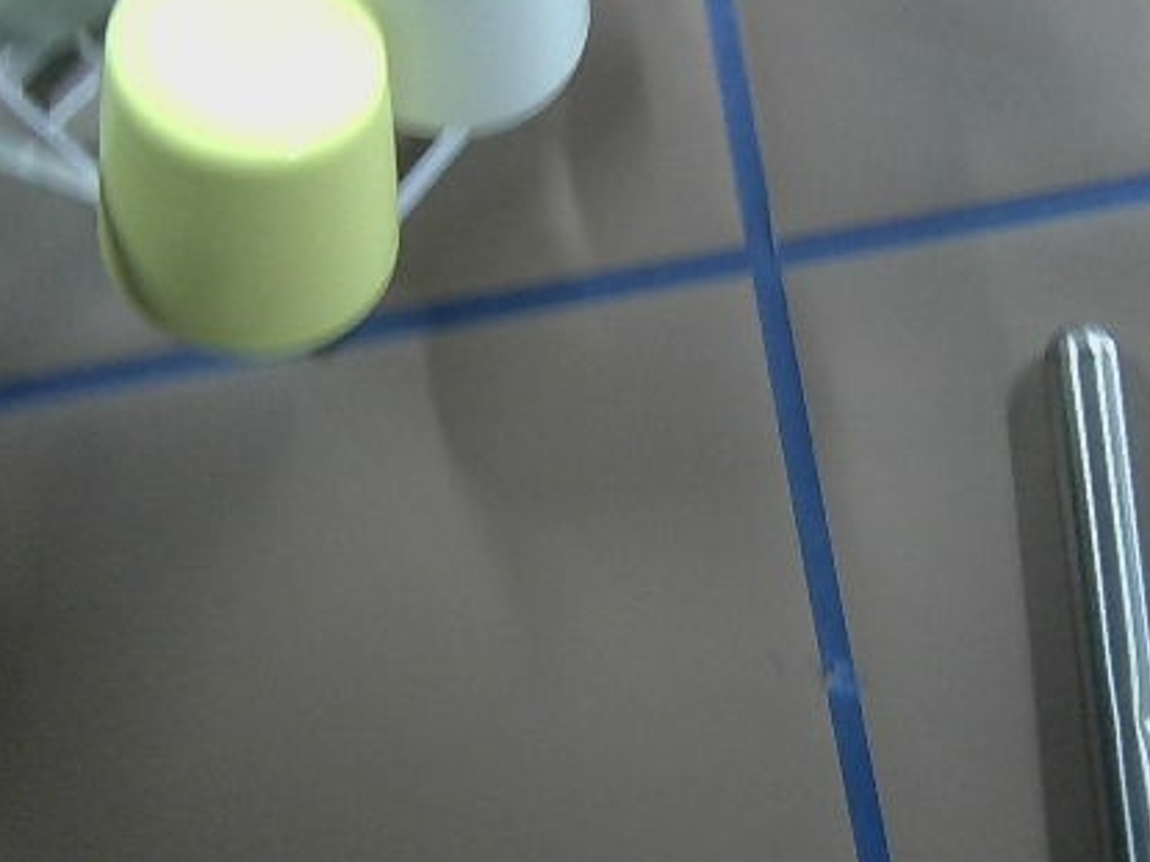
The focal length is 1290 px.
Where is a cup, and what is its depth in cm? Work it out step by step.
Position in the image: (250, 225)
Edge pixels: (101, 145), (394, 145)
Size in pixels = 394 - 101 = 293 px
Real size ≈ 6.0 cm
Depth = focal length * real size / size in pixels = 1290 * 6.0 / 293 = 26.4 cm
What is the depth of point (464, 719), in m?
0.404
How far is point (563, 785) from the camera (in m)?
0.401
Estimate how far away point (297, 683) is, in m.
0.405
